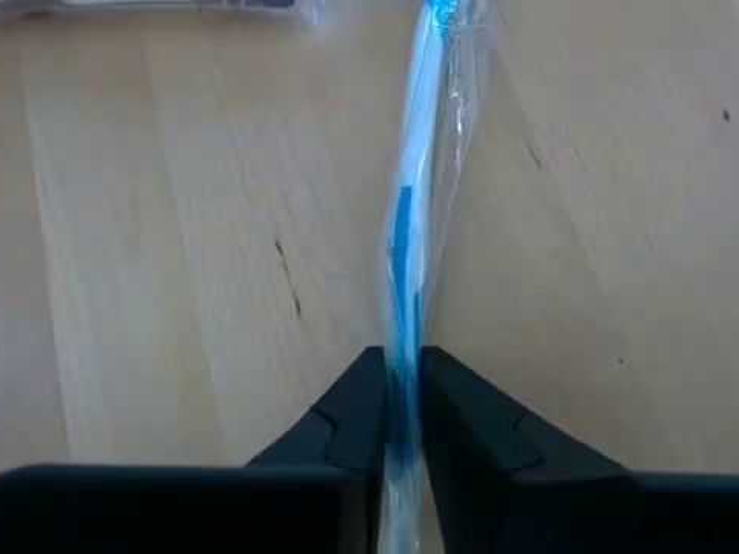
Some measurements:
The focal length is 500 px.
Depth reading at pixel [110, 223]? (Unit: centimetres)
Around 14.0 cm
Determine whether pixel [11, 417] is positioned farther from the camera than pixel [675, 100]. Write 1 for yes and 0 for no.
1
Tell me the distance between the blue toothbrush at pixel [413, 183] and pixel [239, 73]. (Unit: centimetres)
Around 6.2 cm
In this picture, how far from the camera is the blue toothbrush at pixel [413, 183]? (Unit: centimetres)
Around 11.8 cm
